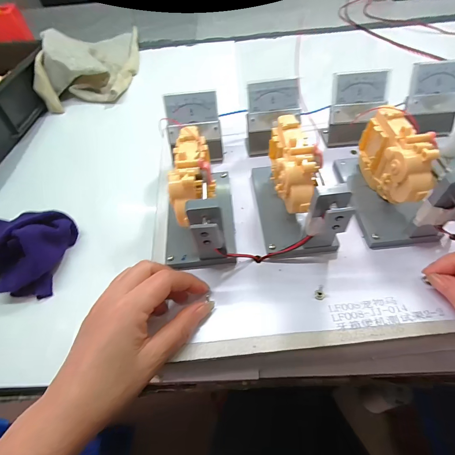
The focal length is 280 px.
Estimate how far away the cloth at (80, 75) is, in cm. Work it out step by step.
Opposite edges: (34, 70), (138, 70)
True span ≈ 24.2 cm
Span in pixels = 138 - 34 = 104 px
Distance = focal length · true span / span in pixels = 280 · 24.2 / 104 = 65.2 cm
